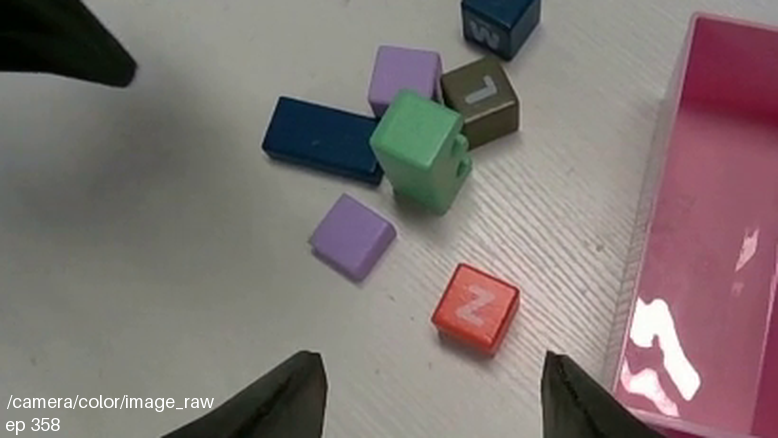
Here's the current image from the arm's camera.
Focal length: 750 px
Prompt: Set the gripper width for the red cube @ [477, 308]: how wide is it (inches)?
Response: About 1.2 inches

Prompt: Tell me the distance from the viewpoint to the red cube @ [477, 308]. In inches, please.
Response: About 12.7 inches

